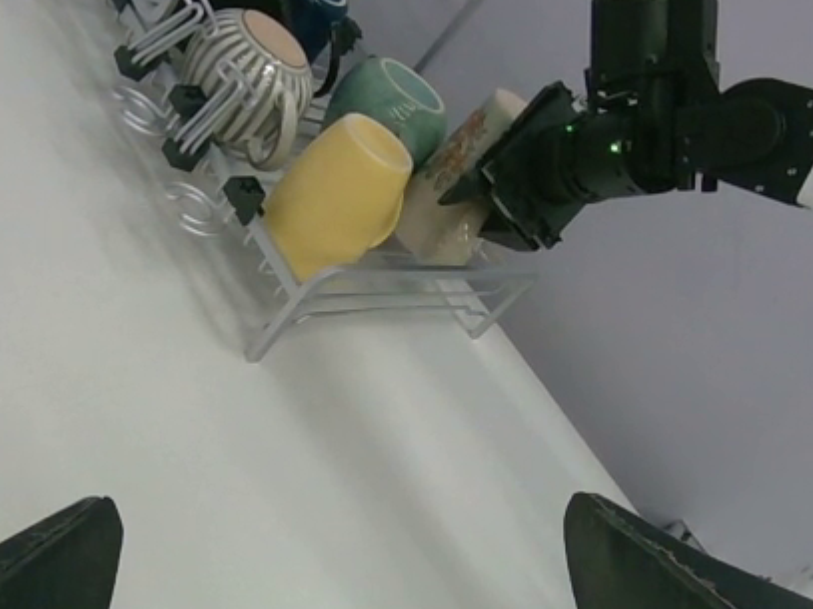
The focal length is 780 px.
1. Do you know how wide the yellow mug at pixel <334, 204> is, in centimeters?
Approx. 10.9 cm
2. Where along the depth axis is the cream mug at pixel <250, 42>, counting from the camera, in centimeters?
Approx. 56.3 cm
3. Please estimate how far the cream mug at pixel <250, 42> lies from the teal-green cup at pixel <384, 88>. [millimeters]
Approx. 146 mm
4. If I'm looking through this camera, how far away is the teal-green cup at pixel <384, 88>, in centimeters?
Approx. 66.6 cm
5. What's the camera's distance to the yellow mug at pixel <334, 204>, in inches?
Approx. 20.5 in
